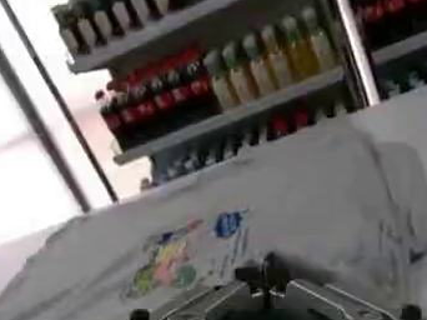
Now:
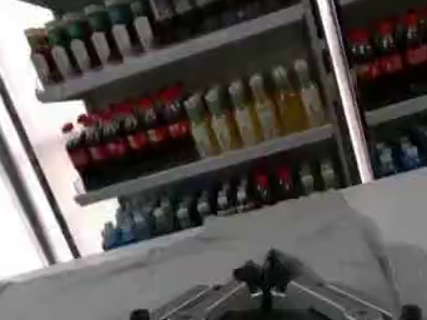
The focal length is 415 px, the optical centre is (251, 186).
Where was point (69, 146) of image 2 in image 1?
[103, 112]
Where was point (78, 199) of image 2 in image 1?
[116, 159]
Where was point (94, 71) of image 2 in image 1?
[118, 40]
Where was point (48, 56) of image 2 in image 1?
[75, 30]
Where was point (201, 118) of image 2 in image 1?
[220, 73]
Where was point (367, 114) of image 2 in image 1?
[374, 53]
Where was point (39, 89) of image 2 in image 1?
[70, 61]
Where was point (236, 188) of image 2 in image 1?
[258, 135]
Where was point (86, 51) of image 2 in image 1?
[109, 21]
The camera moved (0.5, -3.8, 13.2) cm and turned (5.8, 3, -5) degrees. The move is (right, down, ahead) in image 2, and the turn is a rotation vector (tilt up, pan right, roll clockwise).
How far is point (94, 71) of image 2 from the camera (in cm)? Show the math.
Same point in image 1: (118, 40)
Lens distortion: small
Without the rotation = (118, 40) rotated by (-5.8, -3, 5) degrees = (110, 72)
Shift in x = 110 − 94 = 16 px
Pixels from centre = 110 − 251 = -141 px
Depth = (focal length × move right − pixels from centre × move ahead) ÷ shift = (415 × 0.5 − (-141) × 13.2) ÷ 16 = (207.5 − (-1861.2)) ÷ 16 = 2068.7 ÷ 16 = 129.3 cm
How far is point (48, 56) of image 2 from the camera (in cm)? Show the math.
Same point in image 1: (75, 30)
Lens distortion: small
Without the rotation = (75, 30) rotated by (-5.8, -3, 5) degrees = (68, 58)
Shift in x = 68 − 48 = 20 px
Pixels from centre = 68 − 251 = -183 px
Depth = (focal length × move right − pixels from centre × move ahead) ÷ shift = (415 × 0.5 − (-183) × 13.2) ÷ 20 = (207.5 − (-2415.6)) ÷ 20 = 2623.1 ÷ 20 = 131.2 cm
